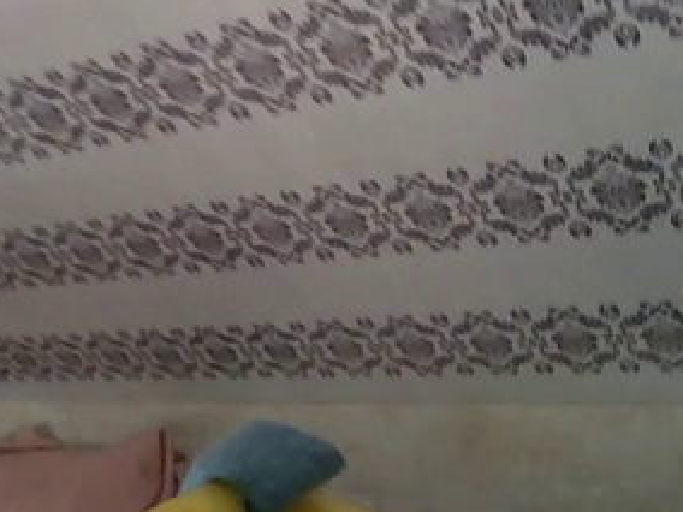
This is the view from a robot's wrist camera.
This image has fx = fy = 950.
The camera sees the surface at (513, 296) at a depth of 26.0 inches.
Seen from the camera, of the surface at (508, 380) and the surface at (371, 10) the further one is the surface at (508, 380).
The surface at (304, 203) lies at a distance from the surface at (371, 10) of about 6.7 inches.
